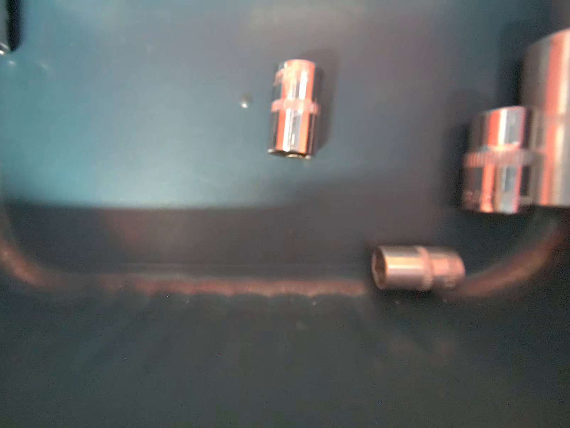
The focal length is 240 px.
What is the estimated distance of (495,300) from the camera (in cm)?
8.8

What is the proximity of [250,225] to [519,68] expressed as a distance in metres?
0.106

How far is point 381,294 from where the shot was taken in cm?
9.2

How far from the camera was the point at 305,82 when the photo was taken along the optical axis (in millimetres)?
74

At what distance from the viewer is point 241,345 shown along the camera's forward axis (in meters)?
0.072

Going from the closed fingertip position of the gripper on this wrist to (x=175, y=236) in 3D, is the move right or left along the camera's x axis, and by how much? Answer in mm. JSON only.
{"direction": "left", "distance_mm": 38}

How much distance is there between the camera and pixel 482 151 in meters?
0.080

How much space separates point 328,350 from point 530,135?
0.083 m

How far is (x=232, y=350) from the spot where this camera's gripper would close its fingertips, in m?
0.030

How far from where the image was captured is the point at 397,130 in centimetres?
8.9

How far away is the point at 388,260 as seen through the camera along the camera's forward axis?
0.271ft

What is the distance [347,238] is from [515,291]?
0.057 m

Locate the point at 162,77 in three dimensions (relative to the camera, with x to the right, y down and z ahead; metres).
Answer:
(-0.047, -0.049, 0.088)

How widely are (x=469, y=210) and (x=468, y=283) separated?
2.4 cm

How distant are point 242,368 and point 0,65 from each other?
0.142 meters

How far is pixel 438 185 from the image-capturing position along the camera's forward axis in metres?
0.090

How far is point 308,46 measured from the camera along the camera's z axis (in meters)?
0.087

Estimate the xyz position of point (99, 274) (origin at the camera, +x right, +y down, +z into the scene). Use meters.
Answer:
(-0.077, 0.023, 0.094)

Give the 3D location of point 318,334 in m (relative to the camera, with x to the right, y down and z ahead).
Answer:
(0.010, 0.035, 0.076)

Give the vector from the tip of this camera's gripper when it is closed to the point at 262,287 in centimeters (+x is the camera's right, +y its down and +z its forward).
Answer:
(-0.3, -2.3, -0.2)

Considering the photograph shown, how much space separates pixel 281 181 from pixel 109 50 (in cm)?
8.2
